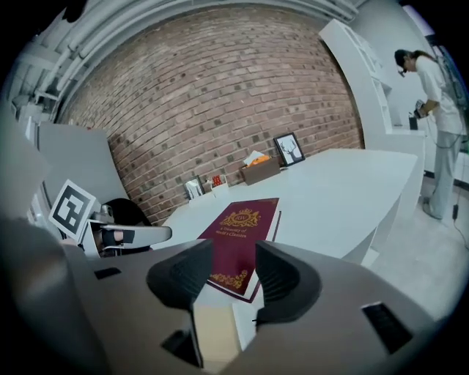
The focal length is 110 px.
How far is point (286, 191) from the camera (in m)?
0.364
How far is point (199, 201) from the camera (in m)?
0.597
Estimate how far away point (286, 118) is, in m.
0.602
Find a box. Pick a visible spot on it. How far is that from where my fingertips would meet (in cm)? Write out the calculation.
Where the fingertips would meet: at (226, 239), depth ≈ 10.7 cm
Box: at (269, 168), depth ≈ 55.3 cm
Ahead = object depth - fingertip depth = 55.3 - 10.7 = 44.6 cm
Right of the fingertips ≈ 19.4 cm
Down from the fingertips ≈ -14.9 cm
Straight-line distance = sqrt(ahead^2 + right^2 + down^2) = sqrt(44.6^2 + 19.4^2 + (-14.9)^2) = 50.9 cm
